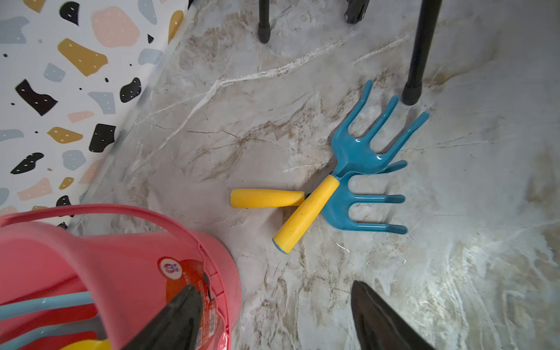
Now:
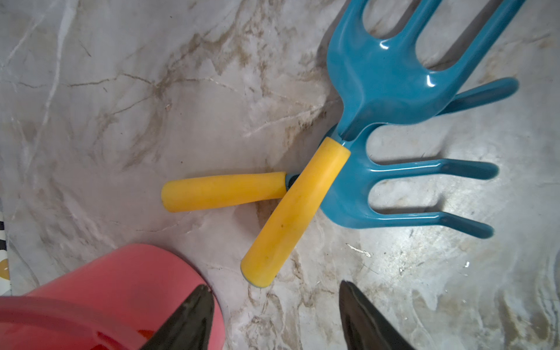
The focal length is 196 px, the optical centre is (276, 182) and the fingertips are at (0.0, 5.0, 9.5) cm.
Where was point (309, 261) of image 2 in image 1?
[311, 253]
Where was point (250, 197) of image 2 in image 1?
[282, 203]
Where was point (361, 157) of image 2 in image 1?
[345, 188]
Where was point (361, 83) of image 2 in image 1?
[347, 154]
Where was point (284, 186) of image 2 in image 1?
[303, 198]
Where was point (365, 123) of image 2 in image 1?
[347, 170]
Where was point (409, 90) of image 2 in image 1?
[368, 160]
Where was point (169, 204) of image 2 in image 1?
[233, 201]
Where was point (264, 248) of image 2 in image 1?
[290, 226]
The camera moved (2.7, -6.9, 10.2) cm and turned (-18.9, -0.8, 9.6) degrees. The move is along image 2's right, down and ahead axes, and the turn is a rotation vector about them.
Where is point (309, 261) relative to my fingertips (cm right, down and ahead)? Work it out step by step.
In image 1: (311, 253)
Lens distortion: small
Without the rotation = (311, 253) rotated by (18.9, 0.8, -9.6) degrees = (317, 179)
Parallax in y = 179 - 261 = -82 px
Pixels from centre = 179 - 182 = -3 px
Depth = (focal length * move down - pixels from centre * move ahead) / parallax = (196 * (-6.9) - (-3) * 10.2) / (-82) = (-1352.4 - (-30.6)) / (-82) = -1321.8 / (-82) = 16.1 cm
Right of the camera ≈ 2.7 cm
Down from the camera ≈ 6.1 cm
From the fingertips = (right, down, depth) - fingertips = (2.7, 6.1, 16.1) - (0.0, 5.0, 9.5) = (2.7, 1.1, 6.6) cm
Would the fingertips close on that exact spot? no
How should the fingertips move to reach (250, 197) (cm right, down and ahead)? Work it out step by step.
In image 1: (282, 203)
Lens distortion: small
Without the rotation = (282, 203) rotated by (18.9, 0.8, -9.6) degrees = (283, 136)
Parallax in y = 136 - 197 = -61 px
Pixels from centre = 136 - 182 = -46 px
Depth = (focal length * move down - pixels from centre * move ahead) / parallax = (196 * (-6.9) - (-46) * 10.2) / (-61) = (-1352.4 - (-469.2)) / (-61) = -883.2 / (-61) = 14.5 cm
Right of the camera = (x - centre x) * depth / focal length = (250 - 276) * 14.5 / 196 = -1.9 cm
Down from the camera = (y - centre y) * depth / focal length = (197 - 182) * 14.5 / 196 = 1.1 cm
From the fingertips = (right, down, depth) - fingertips = (-1.9, 1.1, 14.5) - (0.0, 5.0, 9.5) = (-1.9, -3.9, 5.0) cm
Would the fingertips close on that exact spot? no
